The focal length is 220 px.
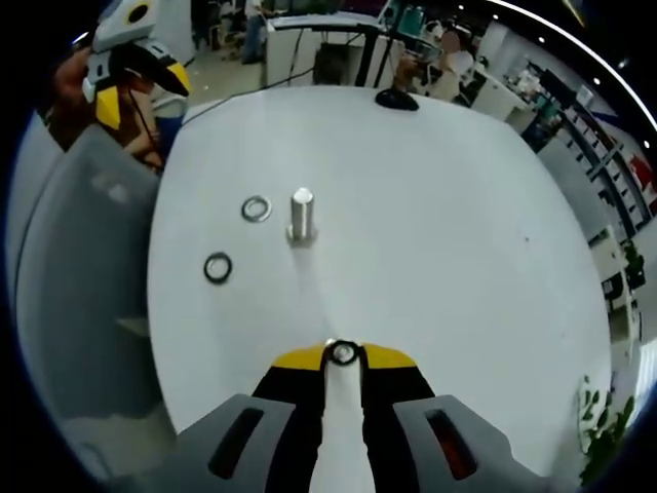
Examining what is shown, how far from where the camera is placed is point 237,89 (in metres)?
1.773

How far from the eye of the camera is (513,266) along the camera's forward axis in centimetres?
26.4

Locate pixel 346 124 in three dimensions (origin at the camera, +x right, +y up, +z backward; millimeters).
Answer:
(18, 223, -341)

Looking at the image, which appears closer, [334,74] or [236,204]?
[236,204]

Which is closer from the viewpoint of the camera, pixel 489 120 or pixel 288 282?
pixel 288 282

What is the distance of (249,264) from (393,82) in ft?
7.284

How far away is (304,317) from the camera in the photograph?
0.196m

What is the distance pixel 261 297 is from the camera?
0.198m

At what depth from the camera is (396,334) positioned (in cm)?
20.0

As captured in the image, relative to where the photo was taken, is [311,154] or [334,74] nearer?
[311,154]

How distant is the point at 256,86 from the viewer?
1.823 meters

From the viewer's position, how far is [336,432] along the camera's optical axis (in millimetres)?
149

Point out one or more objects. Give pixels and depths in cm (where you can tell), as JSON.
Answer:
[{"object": "small washer", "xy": [344, 354]}, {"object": "large upright bolt", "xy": [300, 216], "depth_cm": 18.6}]

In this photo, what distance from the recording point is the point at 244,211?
0.776ft

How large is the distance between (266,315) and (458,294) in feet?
0.705

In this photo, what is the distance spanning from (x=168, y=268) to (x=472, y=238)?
0.395 metres

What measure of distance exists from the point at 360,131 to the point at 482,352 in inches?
15.01

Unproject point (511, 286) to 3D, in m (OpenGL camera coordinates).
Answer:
(0.264, -0.054, -0.247)
